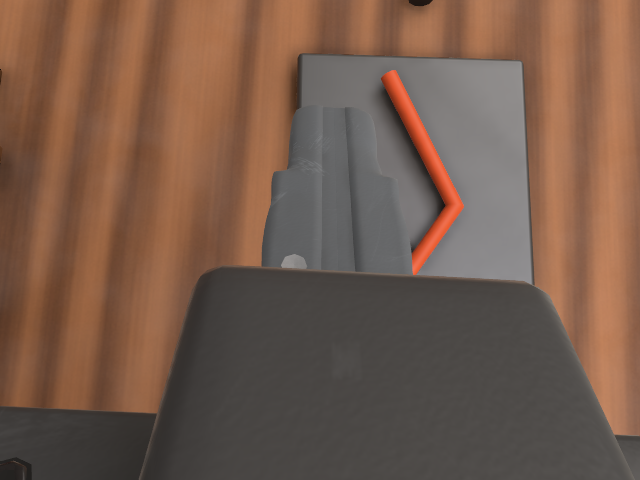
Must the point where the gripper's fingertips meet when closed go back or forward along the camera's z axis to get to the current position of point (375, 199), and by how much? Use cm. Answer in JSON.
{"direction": "back", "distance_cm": 4.4}

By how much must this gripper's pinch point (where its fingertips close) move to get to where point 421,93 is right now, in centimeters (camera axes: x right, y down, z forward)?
(6.7, -7.2, 24.4)

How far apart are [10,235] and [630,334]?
42.1 cm

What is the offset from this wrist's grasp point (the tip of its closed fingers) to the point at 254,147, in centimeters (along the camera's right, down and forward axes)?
(-4.9, -3.5, 24.7)

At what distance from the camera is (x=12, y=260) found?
393mm

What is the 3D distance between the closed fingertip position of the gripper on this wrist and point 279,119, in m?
0.259

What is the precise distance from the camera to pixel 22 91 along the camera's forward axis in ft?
1.354

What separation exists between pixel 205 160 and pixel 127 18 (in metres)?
0.120

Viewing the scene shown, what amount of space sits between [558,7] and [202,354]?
475 millimetres

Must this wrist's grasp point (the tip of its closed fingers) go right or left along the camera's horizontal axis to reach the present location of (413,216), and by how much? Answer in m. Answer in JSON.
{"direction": "right", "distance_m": 0.059}

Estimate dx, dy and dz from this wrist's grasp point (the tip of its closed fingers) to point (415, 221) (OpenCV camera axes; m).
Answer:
(0.060, 0.017, 0.228)

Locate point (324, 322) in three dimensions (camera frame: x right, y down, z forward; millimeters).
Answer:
(0, 6, 46)

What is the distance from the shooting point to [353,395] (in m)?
0.040

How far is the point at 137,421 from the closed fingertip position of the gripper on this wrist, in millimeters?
116

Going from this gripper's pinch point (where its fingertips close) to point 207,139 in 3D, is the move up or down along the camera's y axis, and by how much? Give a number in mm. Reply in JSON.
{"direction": "up", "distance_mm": 40}

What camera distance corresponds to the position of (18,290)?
38.9 centimetres

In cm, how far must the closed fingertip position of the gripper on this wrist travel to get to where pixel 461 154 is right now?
25.6

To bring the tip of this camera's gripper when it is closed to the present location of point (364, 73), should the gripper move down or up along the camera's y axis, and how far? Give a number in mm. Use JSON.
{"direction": "up", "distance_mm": 86}

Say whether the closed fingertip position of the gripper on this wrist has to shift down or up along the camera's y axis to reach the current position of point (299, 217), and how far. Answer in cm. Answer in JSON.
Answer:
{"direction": "down", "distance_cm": 2.5}

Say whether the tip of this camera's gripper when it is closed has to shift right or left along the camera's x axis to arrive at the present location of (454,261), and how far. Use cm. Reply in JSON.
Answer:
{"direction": "right", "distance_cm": 8.5}
